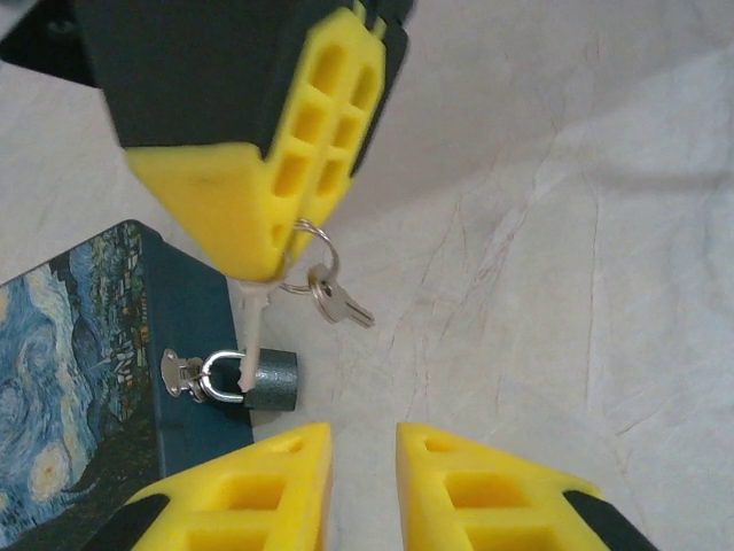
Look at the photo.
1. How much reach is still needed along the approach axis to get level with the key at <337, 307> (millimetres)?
Approximately 38 millimetres.
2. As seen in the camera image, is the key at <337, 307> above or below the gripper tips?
Above.
